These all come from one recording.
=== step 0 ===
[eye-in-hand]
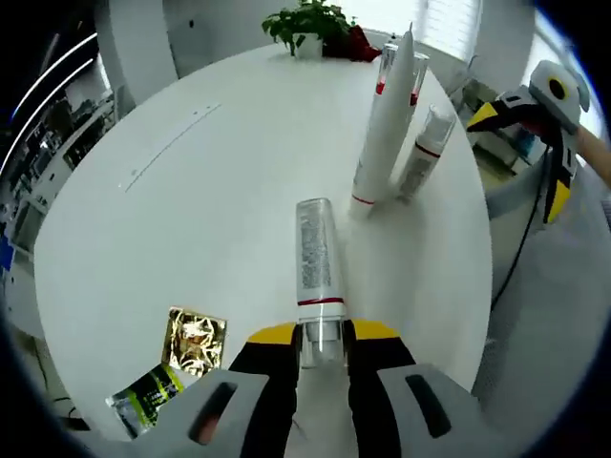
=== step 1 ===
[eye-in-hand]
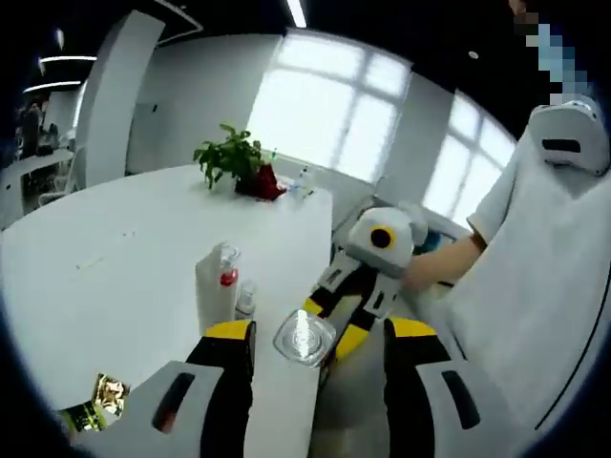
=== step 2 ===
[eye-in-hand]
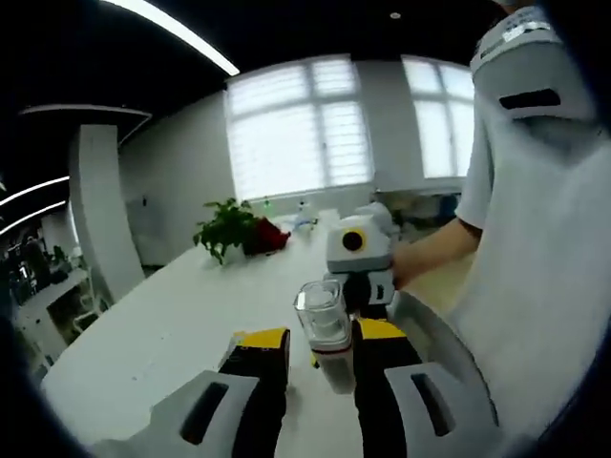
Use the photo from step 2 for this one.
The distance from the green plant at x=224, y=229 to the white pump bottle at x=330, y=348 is 976 millimeters.
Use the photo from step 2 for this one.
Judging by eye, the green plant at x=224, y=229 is 971 millimeters from the camera.
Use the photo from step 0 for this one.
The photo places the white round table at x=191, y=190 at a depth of 238 millimeters.
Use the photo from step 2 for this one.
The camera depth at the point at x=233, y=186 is 2512 millimeters.
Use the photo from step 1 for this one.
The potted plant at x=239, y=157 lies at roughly 916 millimeters from the camera.
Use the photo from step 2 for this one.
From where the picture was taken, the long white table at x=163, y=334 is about 498 millimeters away.
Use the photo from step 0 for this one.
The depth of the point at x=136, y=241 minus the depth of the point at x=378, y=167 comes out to 42 millimeters.
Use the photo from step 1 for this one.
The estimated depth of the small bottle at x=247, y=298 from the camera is 292 millimeters.
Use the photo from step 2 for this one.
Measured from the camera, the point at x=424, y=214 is 2228 millimeters away.
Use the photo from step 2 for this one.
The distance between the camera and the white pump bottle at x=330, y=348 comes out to 107 millimeters.
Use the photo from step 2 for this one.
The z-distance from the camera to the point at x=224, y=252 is 1022 millimeters.
